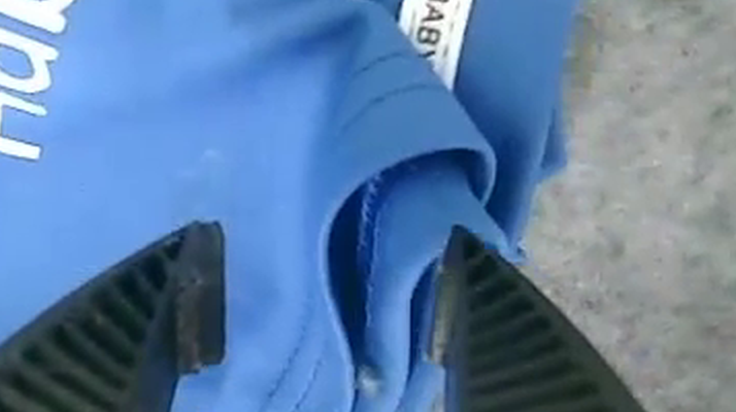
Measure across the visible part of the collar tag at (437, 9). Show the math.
Real span ≈ 1.2 cm
Edges: (402, 0), (468, 17)
Apparent span = √((468 − 402)² + (17 − 0)²) = 68 px
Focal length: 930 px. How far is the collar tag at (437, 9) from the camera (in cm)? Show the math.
Depth = focal length × real span ÷ apparent span = 930 × 1.2 ÷ 68 = 16.4 cm
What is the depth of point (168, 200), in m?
0.16
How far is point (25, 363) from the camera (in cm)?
10.0
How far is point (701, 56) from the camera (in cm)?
18.2
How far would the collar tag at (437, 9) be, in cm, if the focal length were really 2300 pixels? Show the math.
Depth = focal length × real span ÷ apparent span = 2300 × 1.2 ÷ 68 = 40.6 cm
